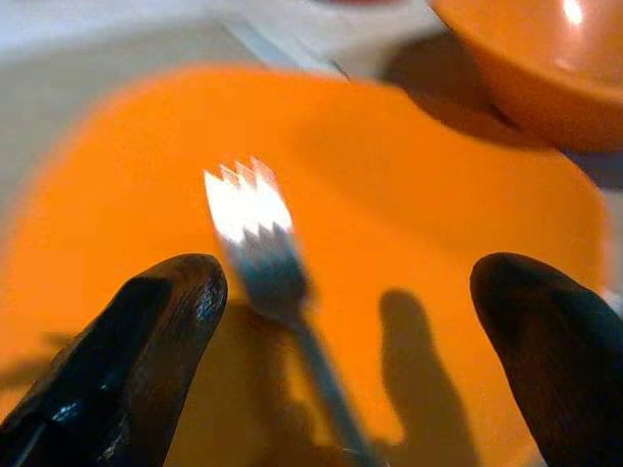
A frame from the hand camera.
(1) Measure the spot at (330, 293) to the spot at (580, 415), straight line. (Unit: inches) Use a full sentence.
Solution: The estimated distance from the spot at (580, 415) to the spot at (330, 293) is 3.6 inches.
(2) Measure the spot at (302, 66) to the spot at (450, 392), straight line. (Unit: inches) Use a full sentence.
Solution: The estimated distance from the spot at (450, 392) to the spot at (302, 66) is 9.1 inches.
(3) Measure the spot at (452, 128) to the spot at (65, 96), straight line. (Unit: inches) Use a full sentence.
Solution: The estimated distance from the spot at (65, 96) to the spot at (452, 128) is 8.6 inches.
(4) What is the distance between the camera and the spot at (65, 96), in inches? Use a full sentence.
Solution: The estimated depth of the spot at (65, 96) from the camera is 9.5 inches.
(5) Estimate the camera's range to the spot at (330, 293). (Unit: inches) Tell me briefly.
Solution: The spot at (330, 293) sits 5.8 inches from the camera.
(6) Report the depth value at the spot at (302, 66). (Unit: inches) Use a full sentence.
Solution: Seen from the camera, the spot at (302, 66) lies at a depth of 11.1 inches.
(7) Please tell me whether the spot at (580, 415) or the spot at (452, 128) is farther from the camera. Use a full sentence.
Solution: In this photo, of the spot at (580, 415) and the spot at (452, 128), the more distant one is the spot at (452, 128).
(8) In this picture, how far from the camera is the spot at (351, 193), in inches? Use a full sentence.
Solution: The camera sees the spot at (351, 193) at a depth of 7.1 inches.
